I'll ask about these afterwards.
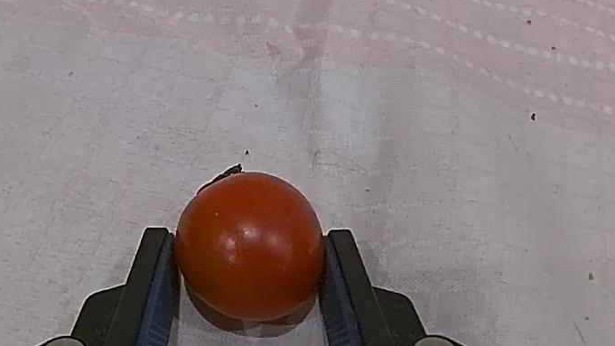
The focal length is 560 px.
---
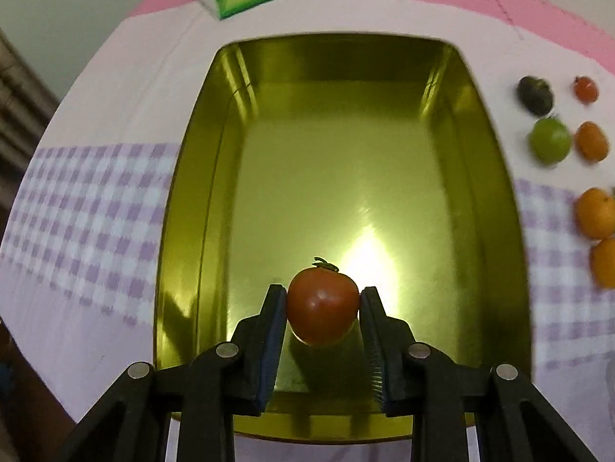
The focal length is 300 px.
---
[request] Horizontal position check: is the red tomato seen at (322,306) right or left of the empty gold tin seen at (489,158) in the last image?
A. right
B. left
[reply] B
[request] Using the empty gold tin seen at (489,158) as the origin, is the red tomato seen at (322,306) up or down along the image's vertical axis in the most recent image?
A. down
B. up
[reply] A
